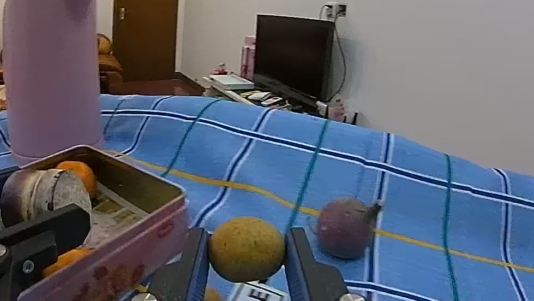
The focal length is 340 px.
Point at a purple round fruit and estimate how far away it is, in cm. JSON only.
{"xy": [345, 227], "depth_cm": 24.8}
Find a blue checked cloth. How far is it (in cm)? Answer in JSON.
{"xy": [431, 190], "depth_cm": 31.2}
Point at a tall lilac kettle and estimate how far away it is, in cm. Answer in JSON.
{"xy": [52, 70], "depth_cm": 33.2}
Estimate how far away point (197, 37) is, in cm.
371.7
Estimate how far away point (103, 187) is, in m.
0.318
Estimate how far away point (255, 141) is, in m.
0.386
